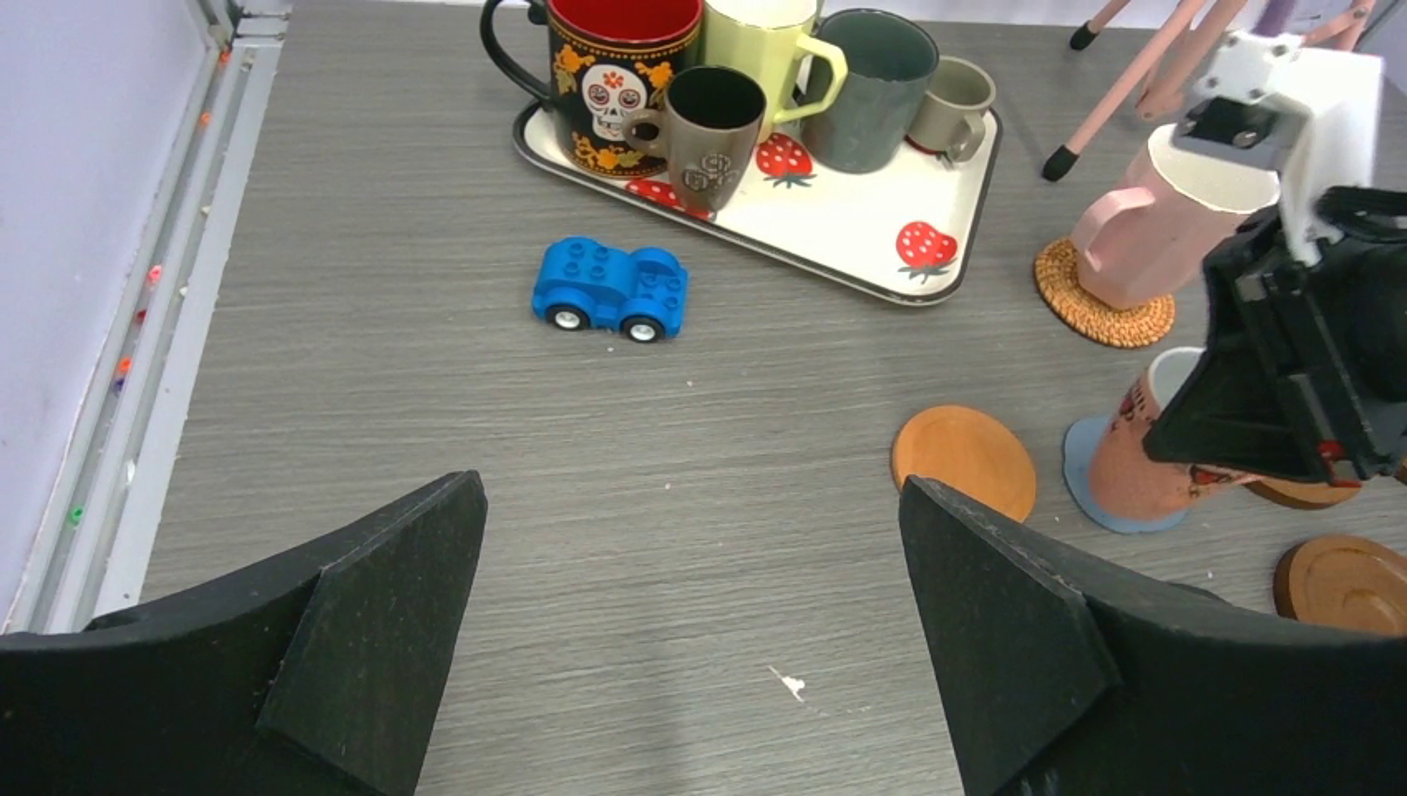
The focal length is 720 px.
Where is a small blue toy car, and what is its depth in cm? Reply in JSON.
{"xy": [611, 287], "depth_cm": 44.2}
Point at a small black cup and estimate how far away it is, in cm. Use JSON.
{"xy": [714, 135], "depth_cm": 45.7}
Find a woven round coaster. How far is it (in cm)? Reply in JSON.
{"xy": [1099, 312], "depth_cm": 52.3}
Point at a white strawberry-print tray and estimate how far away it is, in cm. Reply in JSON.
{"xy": [847, 218], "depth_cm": 54.7}
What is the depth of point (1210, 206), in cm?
42.4
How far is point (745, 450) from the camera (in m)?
0.43
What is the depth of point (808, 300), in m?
0.50
